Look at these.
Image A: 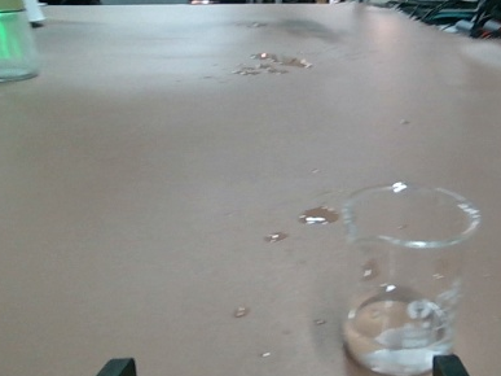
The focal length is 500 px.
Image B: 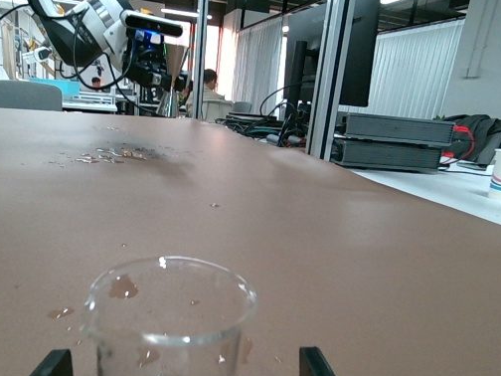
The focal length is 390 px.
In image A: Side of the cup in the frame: right.
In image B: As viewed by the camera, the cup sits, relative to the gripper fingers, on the left.
